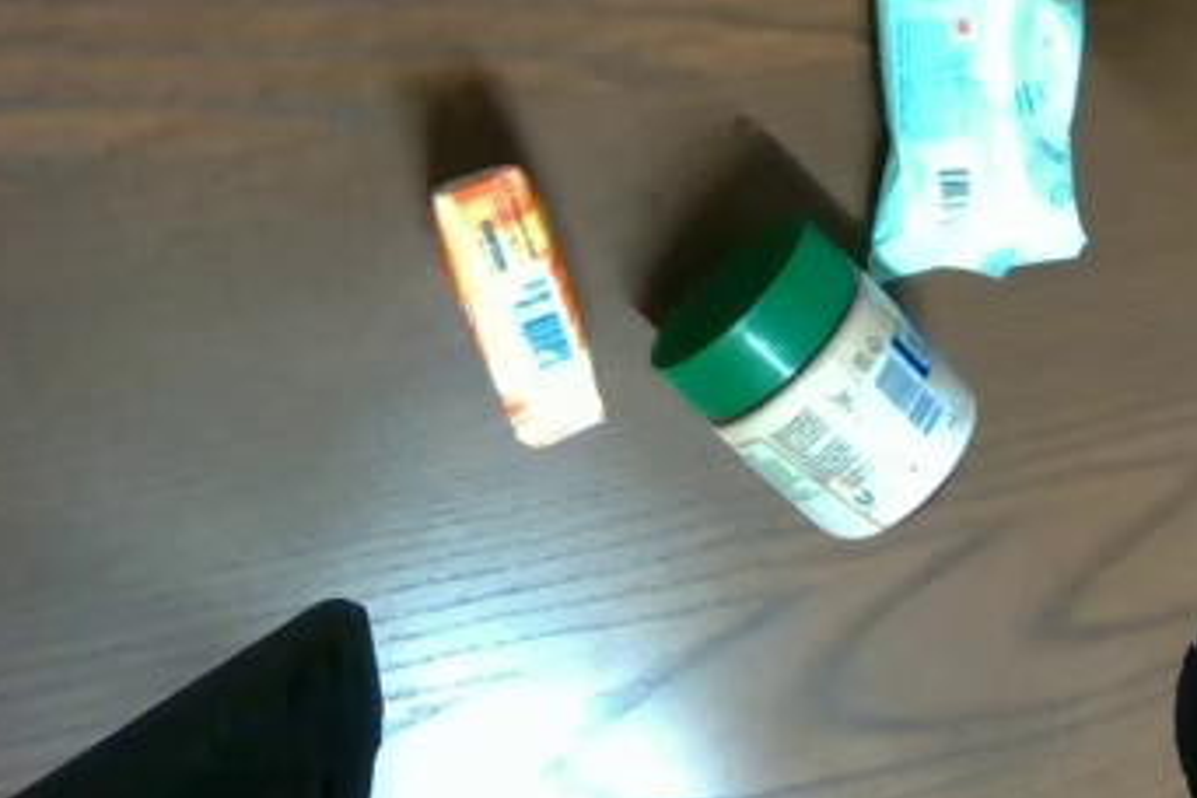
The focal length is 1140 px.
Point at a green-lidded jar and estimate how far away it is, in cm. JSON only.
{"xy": [799, 362], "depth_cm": 32.0}
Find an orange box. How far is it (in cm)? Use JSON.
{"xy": [509, 278], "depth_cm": 30.4}
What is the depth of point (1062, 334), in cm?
42.7
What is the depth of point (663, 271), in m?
0.372
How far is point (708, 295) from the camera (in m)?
0.351
